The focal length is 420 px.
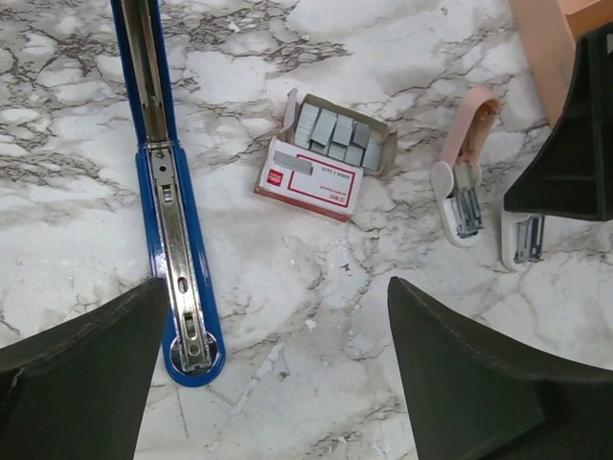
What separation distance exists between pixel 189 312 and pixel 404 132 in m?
0.211

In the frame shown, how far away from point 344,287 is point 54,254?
7.33 inches

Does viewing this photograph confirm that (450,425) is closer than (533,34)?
Yes

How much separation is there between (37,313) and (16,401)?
0.677 ft

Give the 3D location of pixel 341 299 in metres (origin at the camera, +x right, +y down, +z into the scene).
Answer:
(0.024, 0.048, 0.287)

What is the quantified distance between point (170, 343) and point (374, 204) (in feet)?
0.556

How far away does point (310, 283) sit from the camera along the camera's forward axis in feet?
0.932

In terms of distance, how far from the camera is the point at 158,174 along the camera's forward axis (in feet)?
0.805

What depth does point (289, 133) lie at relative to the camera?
0.953 feet

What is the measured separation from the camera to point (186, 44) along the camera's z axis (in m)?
0.295

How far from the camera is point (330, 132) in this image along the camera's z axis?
0.971ft

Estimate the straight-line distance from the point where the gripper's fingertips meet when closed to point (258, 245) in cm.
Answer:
13.3

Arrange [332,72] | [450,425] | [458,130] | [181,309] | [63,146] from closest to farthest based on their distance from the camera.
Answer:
[450,425]
[181,309]
[63,146]
[458,130]
[332,72]

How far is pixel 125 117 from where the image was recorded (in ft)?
0.899

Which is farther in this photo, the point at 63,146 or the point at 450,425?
the point at 63,146

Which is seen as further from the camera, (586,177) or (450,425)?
(586,177)

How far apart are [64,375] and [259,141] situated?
234mm

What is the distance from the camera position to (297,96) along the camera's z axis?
0.308 m

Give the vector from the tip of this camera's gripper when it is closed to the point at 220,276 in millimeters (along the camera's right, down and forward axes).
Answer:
(-45, 10, 121)

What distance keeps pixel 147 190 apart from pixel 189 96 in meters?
0.080

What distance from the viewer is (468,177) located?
12.26 inches

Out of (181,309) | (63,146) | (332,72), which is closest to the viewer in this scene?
(181,309)

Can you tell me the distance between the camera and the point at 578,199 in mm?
252

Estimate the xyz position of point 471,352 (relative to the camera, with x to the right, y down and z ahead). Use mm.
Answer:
(33, 24, 83)

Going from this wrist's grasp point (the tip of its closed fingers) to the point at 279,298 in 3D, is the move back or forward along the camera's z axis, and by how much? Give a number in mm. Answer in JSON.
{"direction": "forward", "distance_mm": 128}

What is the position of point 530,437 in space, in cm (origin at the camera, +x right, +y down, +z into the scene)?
(3.3, 3.1, 6.2)

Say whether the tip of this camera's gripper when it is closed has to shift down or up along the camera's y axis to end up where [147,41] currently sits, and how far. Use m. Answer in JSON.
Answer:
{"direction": "up", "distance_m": 0.118}
